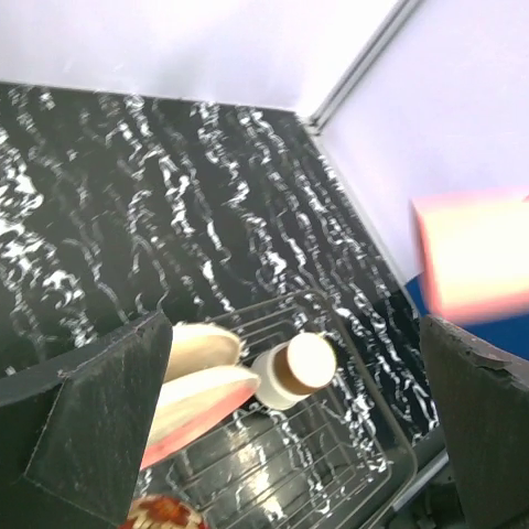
Measured at the fingertips, my distance to the cup @ (295, 370) is 34 cm.
The gap between the jaw tips and the plates @ (196, 379) is about 18 cm.
For the fingers to line up with the held tumbler @ (510, 254), the hand should shift 12 cm right.
Along where the gripper points, the separation between its tips and the held tumbler @ (510, 254) is 9 cm.
